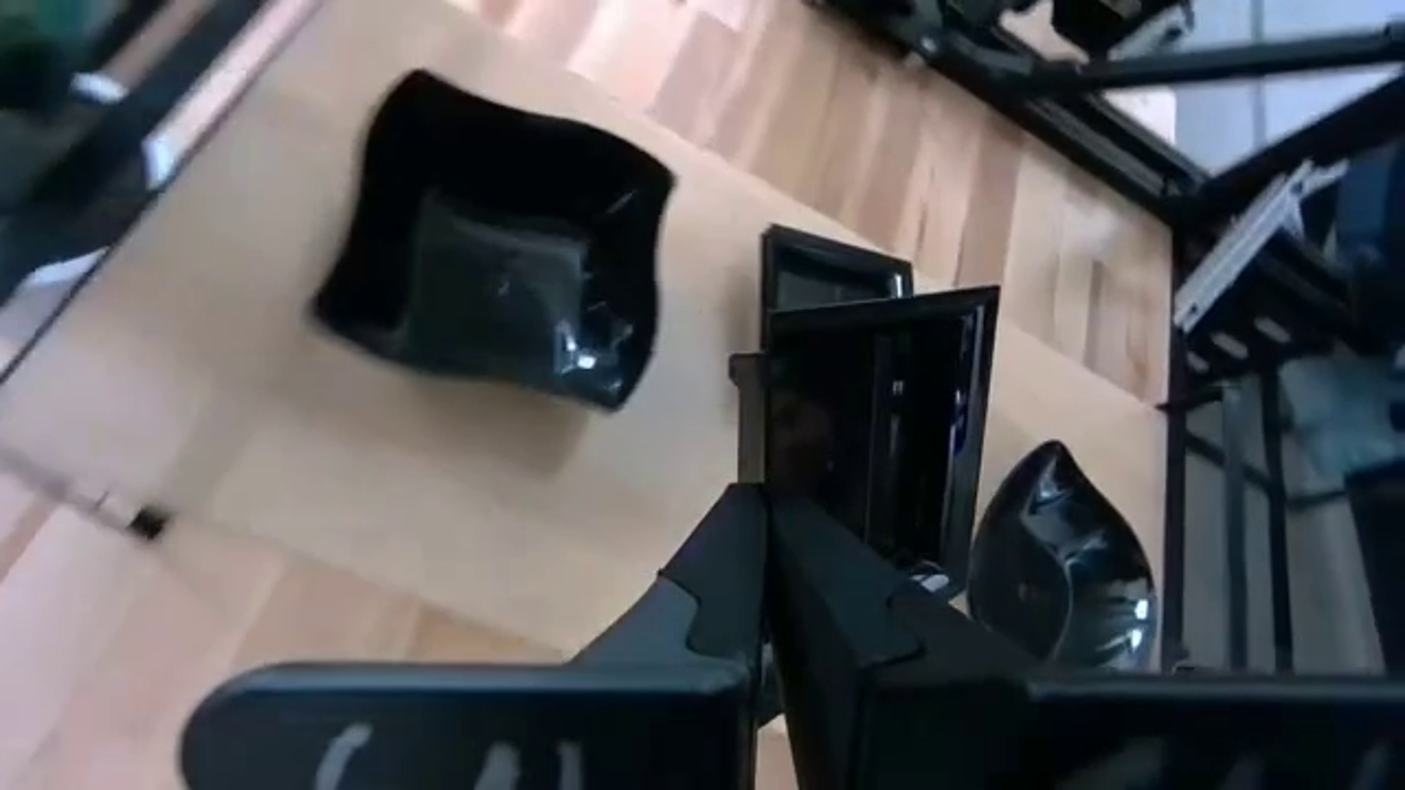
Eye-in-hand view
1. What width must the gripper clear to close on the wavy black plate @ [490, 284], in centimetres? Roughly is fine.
9 centimetres.
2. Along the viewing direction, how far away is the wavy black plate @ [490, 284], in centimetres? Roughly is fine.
23 centimetres.
